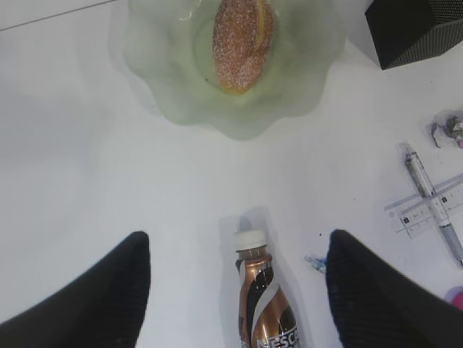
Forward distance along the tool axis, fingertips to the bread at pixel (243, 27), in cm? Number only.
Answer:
26.6
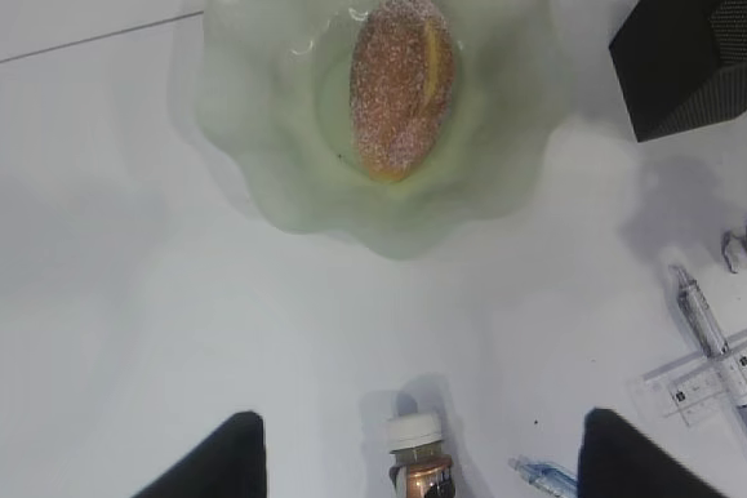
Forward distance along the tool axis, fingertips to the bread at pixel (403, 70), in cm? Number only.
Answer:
27.9
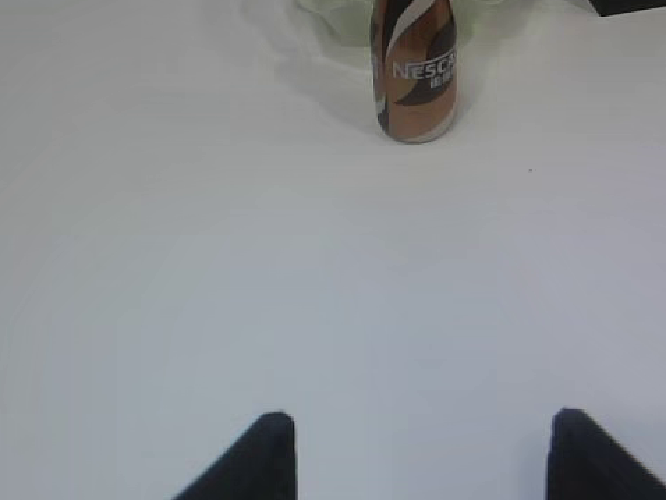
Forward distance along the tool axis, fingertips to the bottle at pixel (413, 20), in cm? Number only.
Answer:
34.7
